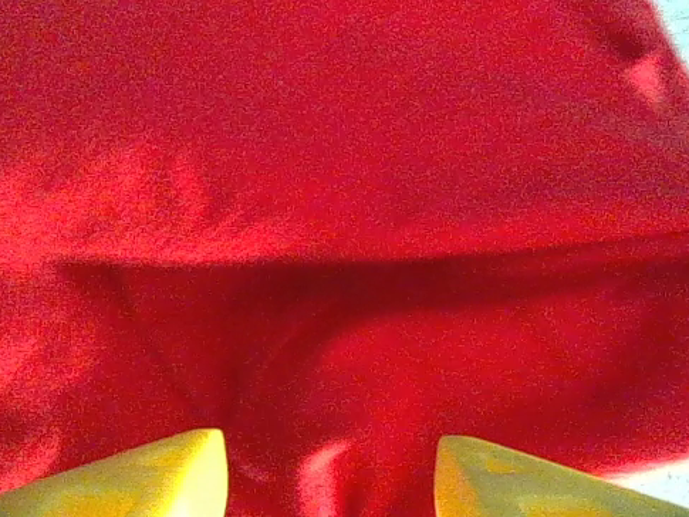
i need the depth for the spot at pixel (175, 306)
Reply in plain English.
The camera is separated from the spot at pixel (175, 306) by 5.8 in.
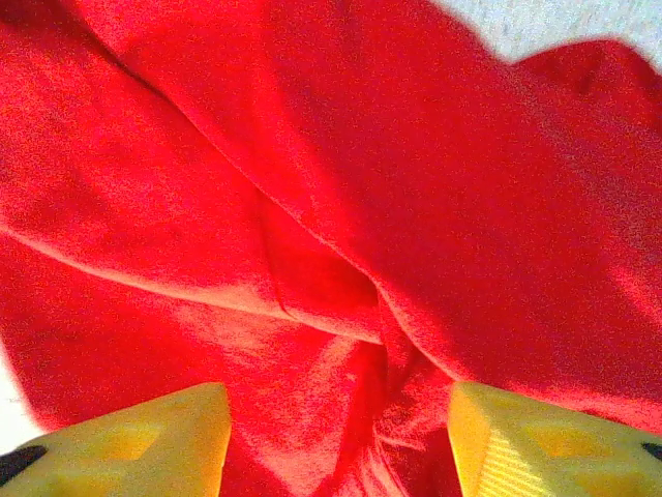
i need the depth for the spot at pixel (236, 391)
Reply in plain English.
The camera is separated from the spot at pixel (236, 391) by 6.8 in.
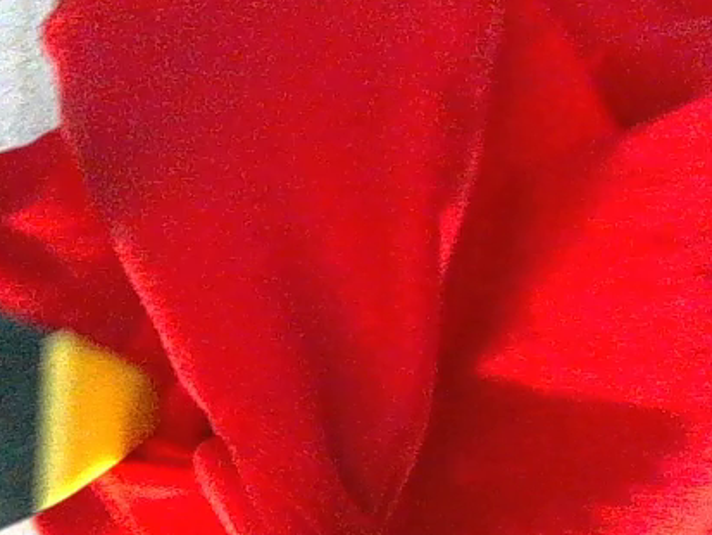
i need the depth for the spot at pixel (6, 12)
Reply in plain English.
The camera is separated from the spot at pixel (6, 12) by 13.6 in.
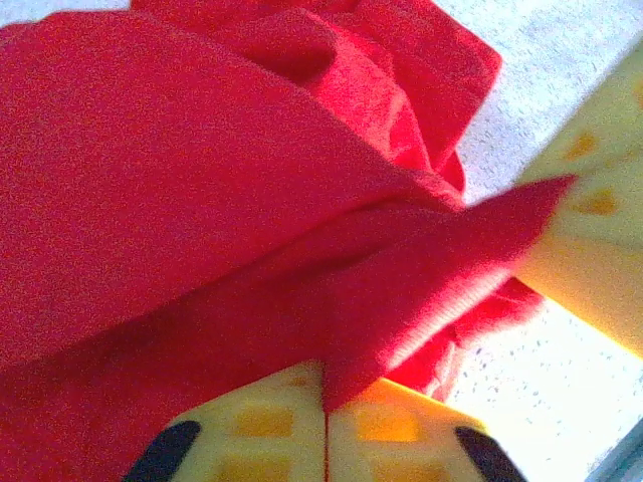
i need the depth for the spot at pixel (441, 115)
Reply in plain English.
The camera is separated from the spot at pixel (441, 115) by 9.6 in.
